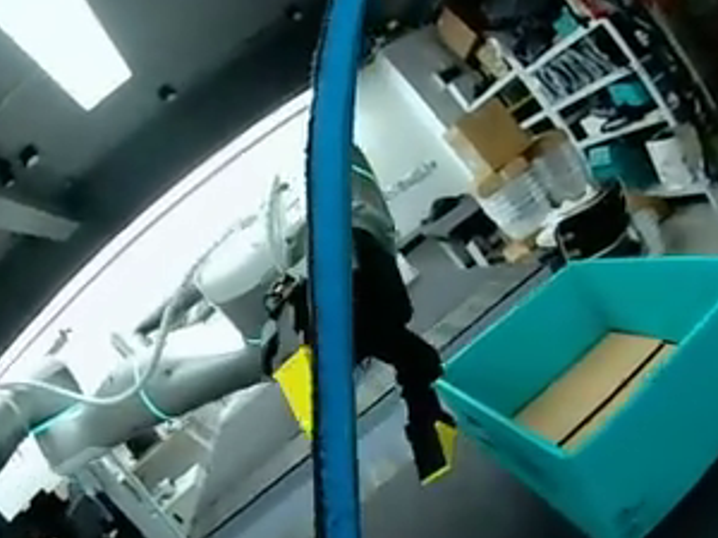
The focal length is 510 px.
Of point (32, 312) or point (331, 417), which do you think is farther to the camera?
point (32, 312)

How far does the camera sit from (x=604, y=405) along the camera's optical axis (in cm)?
58.5

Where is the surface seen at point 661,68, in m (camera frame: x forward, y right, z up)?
(2.557, 1.822, 1.377)

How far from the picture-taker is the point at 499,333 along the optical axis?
0.716 m

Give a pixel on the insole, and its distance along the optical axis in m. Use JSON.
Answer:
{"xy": [343, 285], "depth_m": 0.083}

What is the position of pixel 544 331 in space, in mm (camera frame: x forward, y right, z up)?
(726, 282, -85)

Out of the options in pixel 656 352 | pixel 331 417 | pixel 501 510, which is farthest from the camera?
pixel 656 352

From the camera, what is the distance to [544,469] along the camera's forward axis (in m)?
0.417

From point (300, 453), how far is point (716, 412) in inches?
42.85

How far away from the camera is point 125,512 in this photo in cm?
183.3

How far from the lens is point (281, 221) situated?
16.48 inches

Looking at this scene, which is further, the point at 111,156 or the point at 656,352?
the point at 111,156

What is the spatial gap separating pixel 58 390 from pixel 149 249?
14.195 feet

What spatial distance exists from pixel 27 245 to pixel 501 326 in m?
5.184

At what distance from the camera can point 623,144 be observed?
3.312 m

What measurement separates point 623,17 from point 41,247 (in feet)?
17.409

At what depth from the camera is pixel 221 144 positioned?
4746 mm

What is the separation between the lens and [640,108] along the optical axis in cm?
292.3
